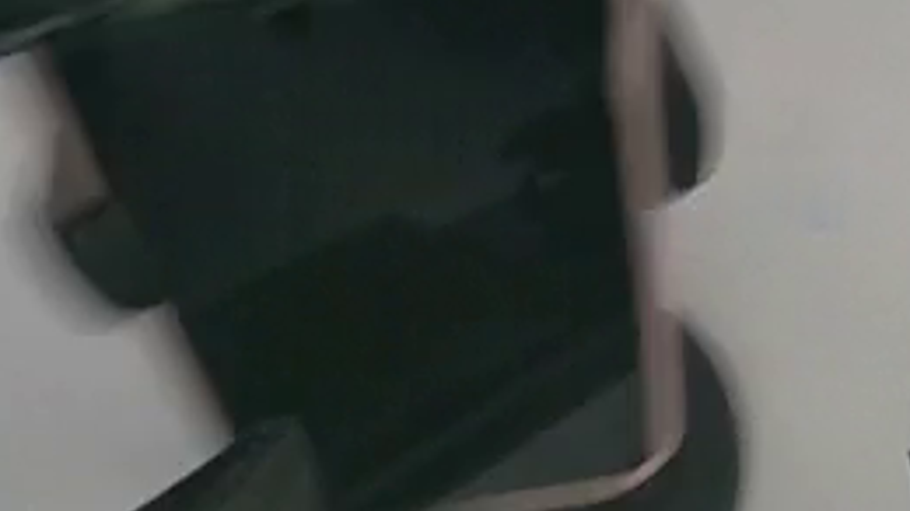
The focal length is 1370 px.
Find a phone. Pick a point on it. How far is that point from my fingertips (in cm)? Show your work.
Where the fingertips would meet: at (617, 445), depth ≈ 14.9 cm
Phone: at (390, 194), depth ≈ 19.4 cm
Ahead = object depth - fingertip depth = 19.4 - 14.9 = 4.5 cm
Right of the fingertips ≈ -3.3 cm
Down from the fingertips ≈ -3.0 cm
Distance = √(ahead² + right² + down²) = √(4.5² + (-3.3)² + (-3.0)²) = 6.3 cm
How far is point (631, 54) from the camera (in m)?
0.191
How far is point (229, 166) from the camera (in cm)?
18.3
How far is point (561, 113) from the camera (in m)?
0.193
